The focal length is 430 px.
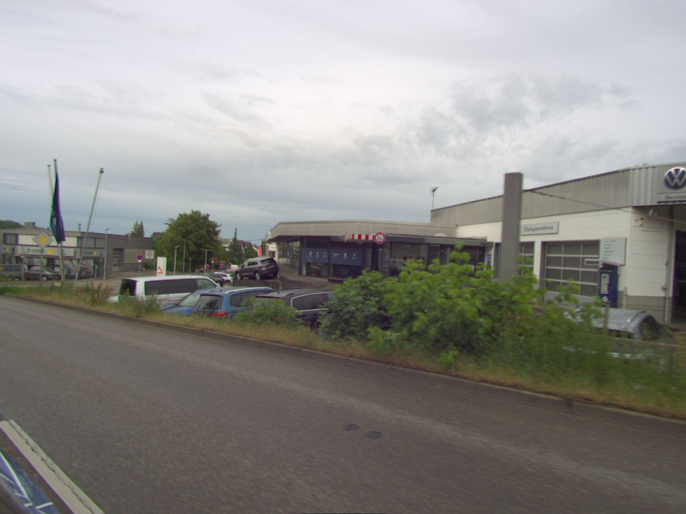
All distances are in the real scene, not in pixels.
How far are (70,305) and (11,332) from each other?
5.90 m

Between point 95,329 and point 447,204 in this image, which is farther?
point 447,204

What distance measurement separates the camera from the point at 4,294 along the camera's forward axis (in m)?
21.0

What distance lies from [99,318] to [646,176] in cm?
1819

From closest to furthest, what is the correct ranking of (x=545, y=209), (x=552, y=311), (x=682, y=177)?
(x=552, y=311), (x=682, y=177), (x=545, y=209)

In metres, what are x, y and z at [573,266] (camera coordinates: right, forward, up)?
(10.05, 18.52, -0.41)

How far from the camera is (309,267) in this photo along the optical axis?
33266 mm

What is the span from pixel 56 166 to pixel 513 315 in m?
23.9

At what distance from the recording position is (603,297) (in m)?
6.07

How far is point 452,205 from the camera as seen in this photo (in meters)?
29.1

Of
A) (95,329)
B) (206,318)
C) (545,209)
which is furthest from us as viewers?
(545,209)

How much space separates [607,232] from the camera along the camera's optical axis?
16.4 m

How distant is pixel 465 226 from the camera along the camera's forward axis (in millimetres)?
27470

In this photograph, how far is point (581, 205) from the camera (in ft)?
58.3

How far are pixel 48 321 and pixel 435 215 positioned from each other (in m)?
25.7

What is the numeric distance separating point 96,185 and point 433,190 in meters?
22.5

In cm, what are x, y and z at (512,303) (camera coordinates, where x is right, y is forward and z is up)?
(240, 602, -65)

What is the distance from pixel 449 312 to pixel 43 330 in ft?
28.7

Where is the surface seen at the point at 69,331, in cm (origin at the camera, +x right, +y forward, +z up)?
(-583, 921, -155)

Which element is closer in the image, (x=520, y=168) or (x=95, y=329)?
(x=520, y=168)

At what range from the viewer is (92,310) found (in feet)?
43.1

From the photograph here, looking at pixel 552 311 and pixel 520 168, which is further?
pixel 520 168

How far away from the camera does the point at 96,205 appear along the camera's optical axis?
24373 mm
